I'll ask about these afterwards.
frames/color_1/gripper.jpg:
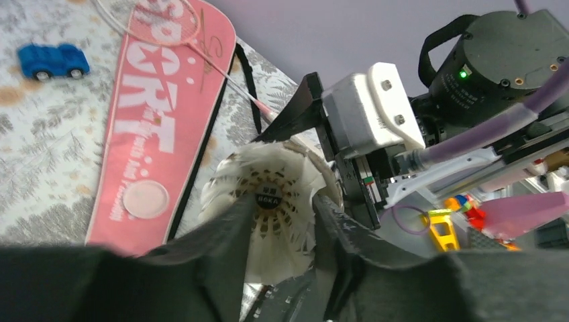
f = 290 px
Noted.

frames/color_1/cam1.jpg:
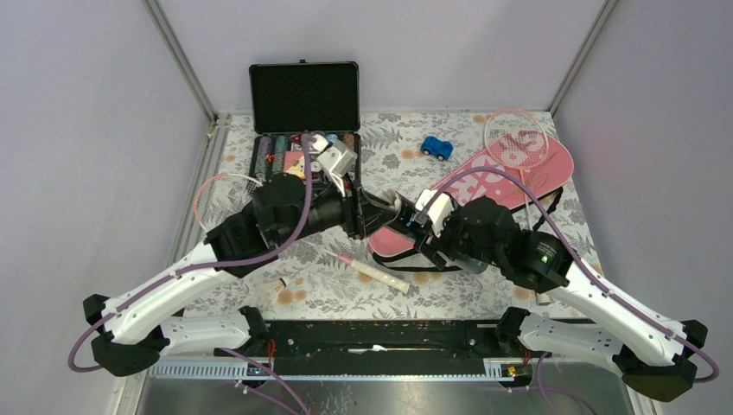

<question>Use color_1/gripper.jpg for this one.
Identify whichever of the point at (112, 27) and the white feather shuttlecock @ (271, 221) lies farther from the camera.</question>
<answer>Between the point at (112, 27) and the white feather shuttlecock @ (271, 221), the object deeper in the scene is the point at (112, 27).</answer>
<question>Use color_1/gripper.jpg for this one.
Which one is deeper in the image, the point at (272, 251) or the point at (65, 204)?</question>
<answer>Of the point at (65, 204) and the point at (272, 251), the more remote from the camera is the point at (65, 204).</answer>
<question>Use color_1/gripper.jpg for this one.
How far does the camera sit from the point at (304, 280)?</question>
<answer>The point at (304, 280) is at a depth of 524 millimetres.</answer>
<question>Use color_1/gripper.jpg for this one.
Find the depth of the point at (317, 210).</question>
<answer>The depth of the point at (317, 210) is 122 millimetres.</answer>
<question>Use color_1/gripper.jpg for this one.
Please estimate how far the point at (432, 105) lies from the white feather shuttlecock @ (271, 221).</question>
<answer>The distance separating the point at (432, 105) and the white feather shuttlecock @ (271, 221) is roughly 148 millimetres.</answer>
